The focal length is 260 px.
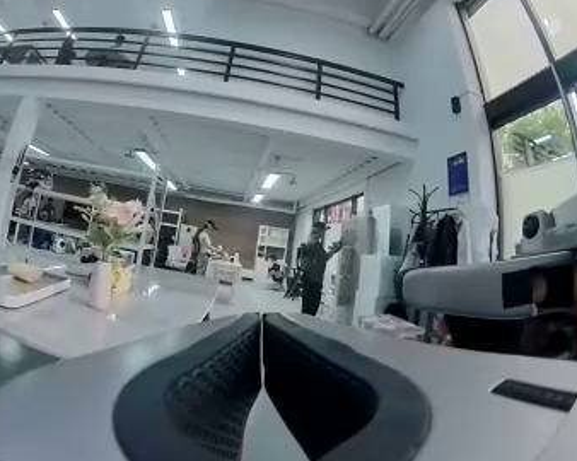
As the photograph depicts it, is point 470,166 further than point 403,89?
No

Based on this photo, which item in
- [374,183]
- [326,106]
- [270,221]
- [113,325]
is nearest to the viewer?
[113,325]

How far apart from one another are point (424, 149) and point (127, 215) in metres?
3.422

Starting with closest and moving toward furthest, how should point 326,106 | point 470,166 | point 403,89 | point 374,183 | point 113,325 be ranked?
point 113,325
point 470,166
point 326,106
point 403,89
point 374,183

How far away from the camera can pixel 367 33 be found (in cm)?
357.0

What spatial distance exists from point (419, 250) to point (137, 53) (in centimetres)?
413.9

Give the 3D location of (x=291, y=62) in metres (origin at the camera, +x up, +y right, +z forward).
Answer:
(2.335, 0.083, 3.135)

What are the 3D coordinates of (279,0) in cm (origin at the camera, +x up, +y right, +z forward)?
(356.6, -5.4, 308.4)

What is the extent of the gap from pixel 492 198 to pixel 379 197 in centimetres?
185.4

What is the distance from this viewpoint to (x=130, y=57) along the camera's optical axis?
2.615 metres

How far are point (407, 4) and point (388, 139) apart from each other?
6.986 feet

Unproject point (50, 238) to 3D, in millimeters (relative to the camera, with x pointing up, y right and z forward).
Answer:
(-432, -6213, 5199)

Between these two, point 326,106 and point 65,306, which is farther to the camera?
point 326,106

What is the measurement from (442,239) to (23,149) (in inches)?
188.90

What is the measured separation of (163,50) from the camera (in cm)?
271.0

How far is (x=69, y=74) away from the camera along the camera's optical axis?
82.51 inches

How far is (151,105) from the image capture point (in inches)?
96.59

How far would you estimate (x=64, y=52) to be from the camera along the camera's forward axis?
231.9 cm

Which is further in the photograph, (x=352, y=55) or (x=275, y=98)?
(x=352, y=55)

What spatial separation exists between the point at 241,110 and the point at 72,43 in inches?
114.08

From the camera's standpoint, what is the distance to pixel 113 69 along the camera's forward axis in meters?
2.241

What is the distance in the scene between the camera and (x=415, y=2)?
8.830 ft

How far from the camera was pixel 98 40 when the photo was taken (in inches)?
95.42
